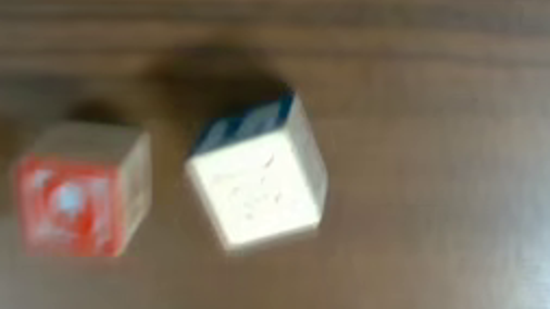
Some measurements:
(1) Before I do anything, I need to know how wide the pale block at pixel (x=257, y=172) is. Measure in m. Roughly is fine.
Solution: About 0.04 meters, judging by the image.
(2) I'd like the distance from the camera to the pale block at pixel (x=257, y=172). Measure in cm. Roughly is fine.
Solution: Depth: 20 centimeters.
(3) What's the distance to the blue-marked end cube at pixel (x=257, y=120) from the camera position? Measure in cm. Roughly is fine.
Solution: It's about 21 centimeters away.
